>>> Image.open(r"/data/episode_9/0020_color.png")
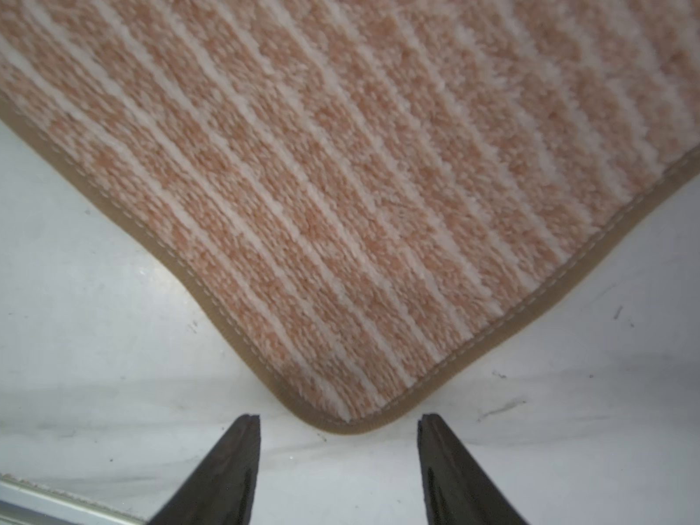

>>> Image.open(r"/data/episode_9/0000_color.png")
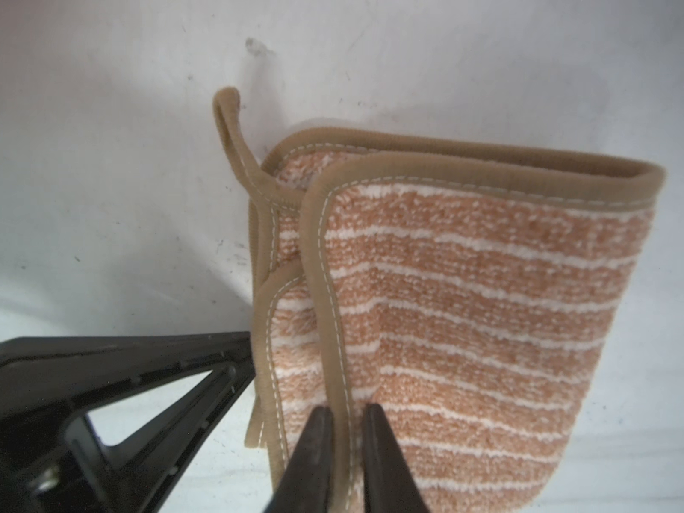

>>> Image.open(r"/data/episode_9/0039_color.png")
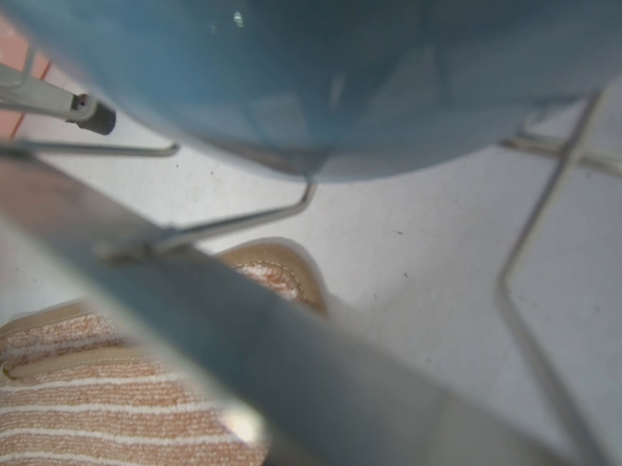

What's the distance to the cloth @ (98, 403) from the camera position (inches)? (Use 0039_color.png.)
5.3
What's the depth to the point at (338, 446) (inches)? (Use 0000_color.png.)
3.0
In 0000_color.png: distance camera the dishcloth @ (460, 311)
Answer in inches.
3.6
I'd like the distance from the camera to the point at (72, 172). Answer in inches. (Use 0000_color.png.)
4.5
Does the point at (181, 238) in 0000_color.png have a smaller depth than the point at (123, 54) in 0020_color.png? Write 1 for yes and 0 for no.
0
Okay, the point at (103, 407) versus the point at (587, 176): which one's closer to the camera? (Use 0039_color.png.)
point at (587, 176)
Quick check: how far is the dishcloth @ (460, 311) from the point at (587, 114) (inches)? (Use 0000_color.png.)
3.0
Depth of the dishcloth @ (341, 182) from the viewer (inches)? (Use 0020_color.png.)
3.9
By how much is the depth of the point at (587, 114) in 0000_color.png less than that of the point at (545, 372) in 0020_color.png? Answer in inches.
0.9
